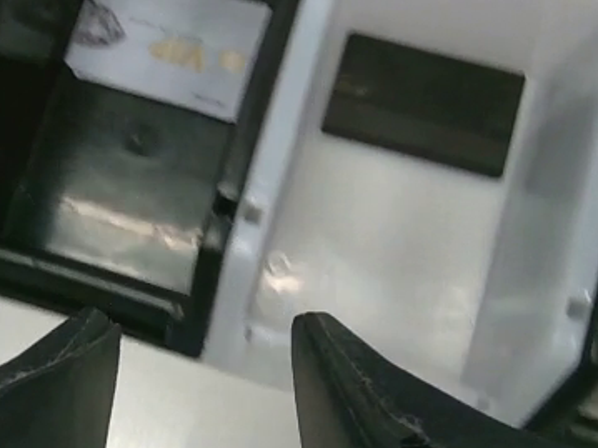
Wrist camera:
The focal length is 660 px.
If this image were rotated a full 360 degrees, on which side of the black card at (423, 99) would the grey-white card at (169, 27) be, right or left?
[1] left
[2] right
1
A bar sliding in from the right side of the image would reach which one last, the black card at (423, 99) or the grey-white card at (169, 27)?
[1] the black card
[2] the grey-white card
2
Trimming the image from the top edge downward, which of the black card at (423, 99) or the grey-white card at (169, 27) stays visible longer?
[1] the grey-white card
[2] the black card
2
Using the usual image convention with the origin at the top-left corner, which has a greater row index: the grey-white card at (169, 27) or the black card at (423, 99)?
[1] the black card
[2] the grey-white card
1
